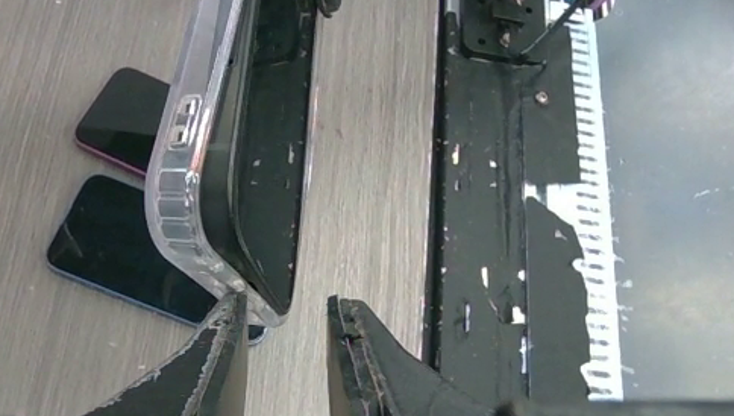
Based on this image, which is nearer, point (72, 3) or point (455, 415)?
point (455, 415)

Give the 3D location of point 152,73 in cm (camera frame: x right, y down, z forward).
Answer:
(-15.6, -9.8, 46.7)

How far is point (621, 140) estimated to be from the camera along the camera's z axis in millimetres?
531

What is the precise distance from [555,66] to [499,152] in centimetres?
9.8

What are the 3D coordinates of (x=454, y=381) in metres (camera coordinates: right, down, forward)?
(0.056, 0.113, 0.428)

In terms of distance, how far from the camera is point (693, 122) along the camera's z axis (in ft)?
1.82

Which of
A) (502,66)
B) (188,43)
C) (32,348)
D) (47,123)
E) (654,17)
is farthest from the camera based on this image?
(654,17)

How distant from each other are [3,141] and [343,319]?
0.39 metres

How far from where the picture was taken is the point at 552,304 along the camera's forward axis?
462 millimetres

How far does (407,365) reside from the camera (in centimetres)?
9.9

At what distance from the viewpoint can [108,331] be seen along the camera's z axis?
39.1 cm

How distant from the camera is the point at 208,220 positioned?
120 mm

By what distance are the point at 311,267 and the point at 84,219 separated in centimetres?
15.1

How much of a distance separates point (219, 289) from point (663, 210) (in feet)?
1.48

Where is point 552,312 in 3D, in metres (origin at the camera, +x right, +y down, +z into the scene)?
(0.126, 0.072, 0.460)

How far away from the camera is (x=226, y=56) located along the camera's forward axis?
125 mm

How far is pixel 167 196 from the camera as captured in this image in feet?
0.38

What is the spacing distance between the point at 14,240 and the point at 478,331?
0.31 meters

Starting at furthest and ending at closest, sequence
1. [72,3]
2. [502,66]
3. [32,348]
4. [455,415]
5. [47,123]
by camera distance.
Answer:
[502,66] → [72,3] → [47,123] → [32,348] → [455,415]

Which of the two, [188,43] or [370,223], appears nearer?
[188,43]

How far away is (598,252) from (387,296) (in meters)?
0.16

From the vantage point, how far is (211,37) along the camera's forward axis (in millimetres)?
127
